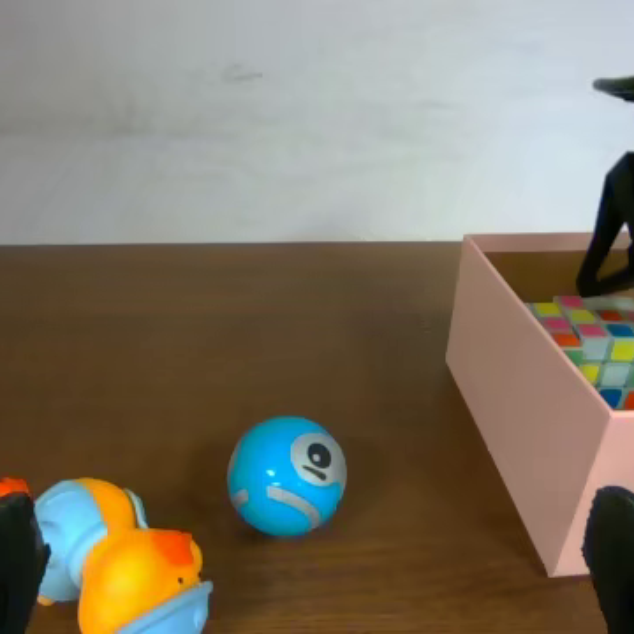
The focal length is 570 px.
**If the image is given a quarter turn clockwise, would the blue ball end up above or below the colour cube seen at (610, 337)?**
above

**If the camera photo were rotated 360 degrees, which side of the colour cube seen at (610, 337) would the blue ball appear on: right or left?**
left

